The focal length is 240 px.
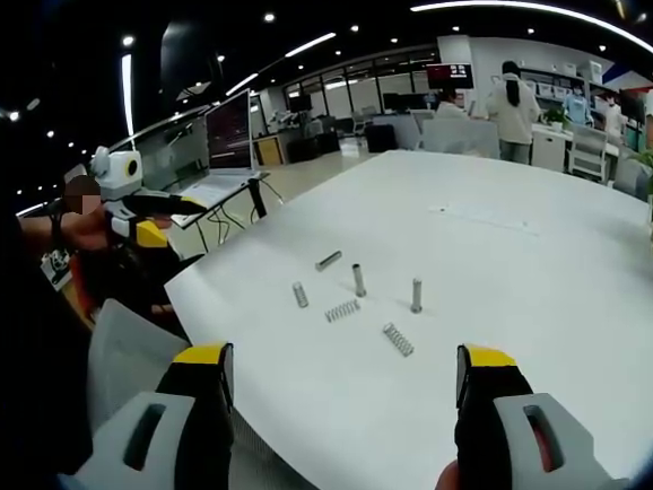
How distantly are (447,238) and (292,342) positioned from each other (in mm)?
352

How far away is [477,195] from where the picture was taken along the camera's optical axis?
566mm

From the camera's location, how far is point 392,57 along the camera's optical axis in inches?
171.01

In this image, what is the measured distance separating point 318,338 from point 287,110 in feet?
20.536

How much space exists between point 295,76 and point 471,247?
6.654 metres

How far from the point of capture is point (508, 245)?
1.218 ft

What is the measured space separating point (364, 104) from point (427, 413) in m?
6.238

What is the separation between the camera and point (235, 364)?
0.301 metres

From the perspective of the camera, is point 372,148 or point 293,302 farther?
point 372,148

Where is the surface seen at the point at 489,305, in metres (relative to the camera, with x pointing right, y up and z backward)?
(0.236, -0.089, -0.281)

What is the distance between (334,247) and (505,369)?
17.42 inches

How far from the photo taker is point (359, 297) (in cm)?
36.8

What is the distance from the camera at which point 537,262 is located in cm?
31.0

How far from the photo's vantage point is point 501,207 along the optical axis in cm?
49.0

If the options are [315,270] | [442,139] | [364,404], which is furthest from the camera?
[442,139]

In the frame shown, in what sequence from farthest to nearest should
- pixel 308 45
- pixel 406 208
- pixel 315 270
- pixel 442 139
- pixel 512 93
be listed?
pixel 308 45 > pixel 512 93 > pixel 442 139 > pixel 406 208 > pixel 315 270

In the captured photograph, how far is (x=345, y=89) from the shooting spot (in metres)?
5.101

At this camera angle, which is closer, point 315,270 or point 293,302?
point 293,302

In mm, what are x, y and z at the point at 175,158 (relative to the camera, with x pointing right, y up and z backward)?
(-3741, 2102, -4761)

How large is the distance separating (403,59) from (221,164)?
19.542ft

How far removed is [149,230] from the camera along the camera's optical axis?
21.9 cm

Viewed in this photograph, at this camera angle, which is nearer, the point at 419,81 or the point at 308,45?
the point at 308,45

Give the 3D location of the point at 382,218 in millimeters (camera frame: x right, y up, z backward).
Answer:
(135, 64, -565)
